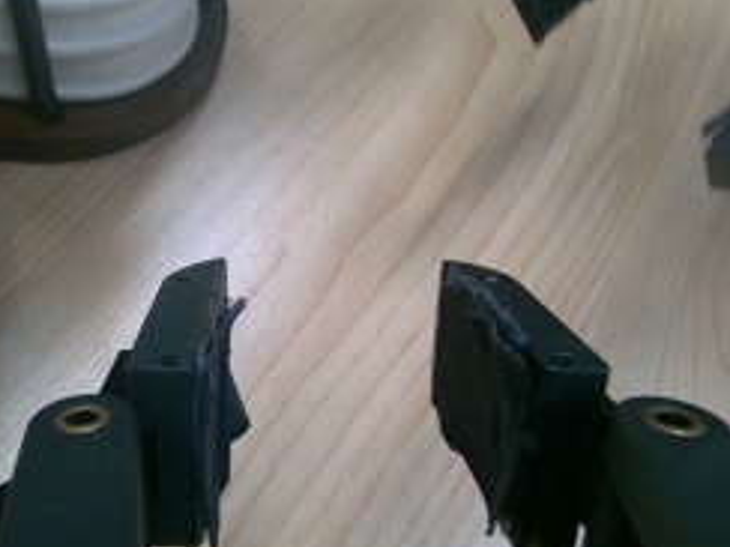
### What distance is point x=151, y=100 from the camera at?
0.177 m

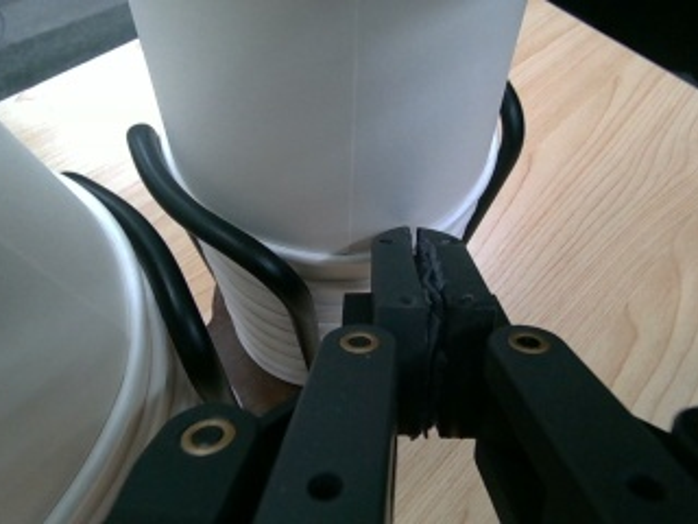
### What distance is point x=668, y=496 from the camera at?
0.046 m

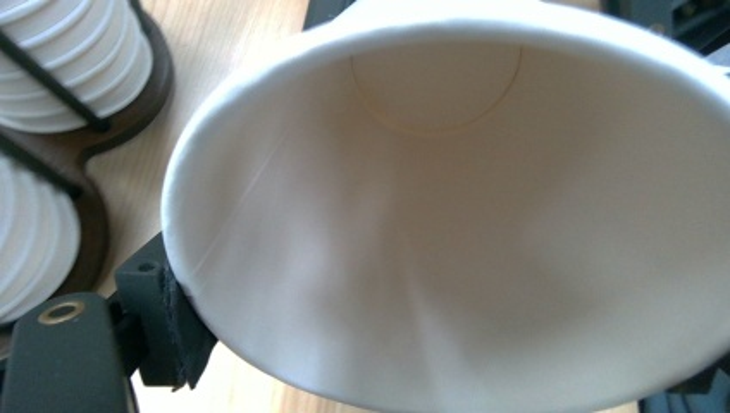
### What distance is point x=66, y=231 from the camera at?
0.165 m

